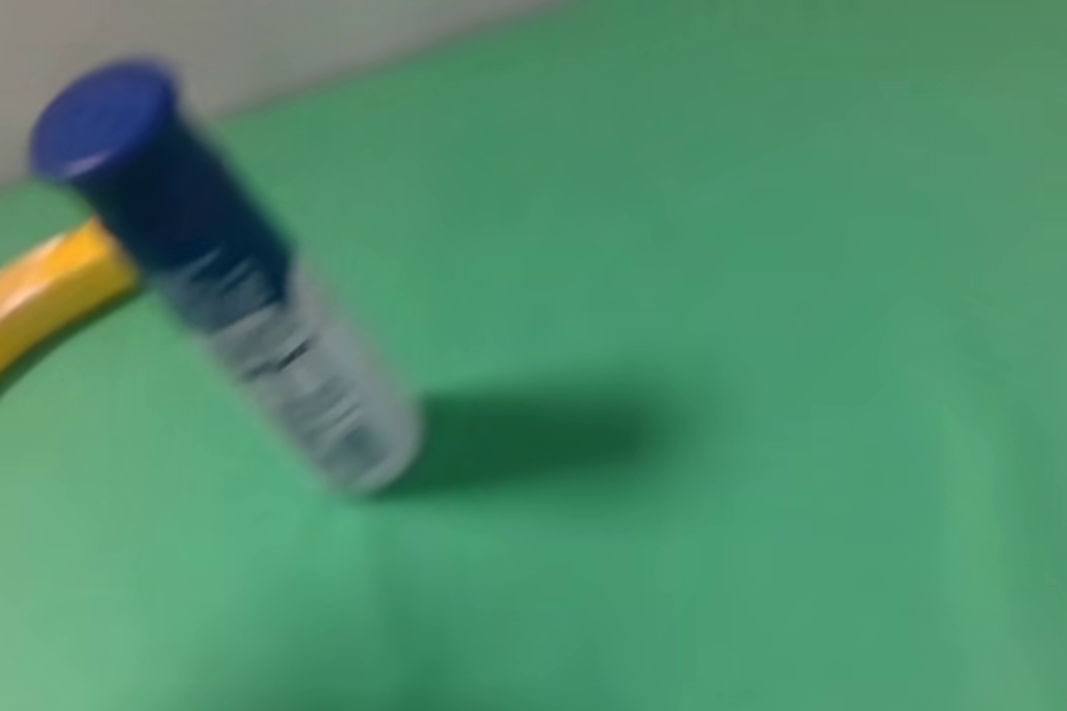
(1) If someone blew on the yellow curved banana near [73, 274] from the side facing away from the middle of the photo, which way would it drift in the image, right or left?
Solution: right
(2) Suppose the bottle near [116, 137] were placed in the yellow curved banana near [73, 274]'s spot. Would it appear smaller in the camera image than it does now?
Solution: yes
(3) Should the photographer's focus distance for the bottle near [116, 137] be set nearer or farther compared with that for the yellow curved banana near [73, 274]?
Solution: nearer
